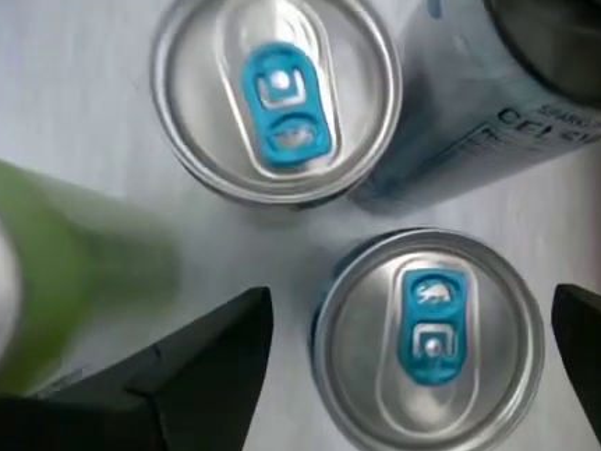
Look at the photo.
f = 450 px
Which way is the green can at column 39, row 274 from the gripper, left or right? left
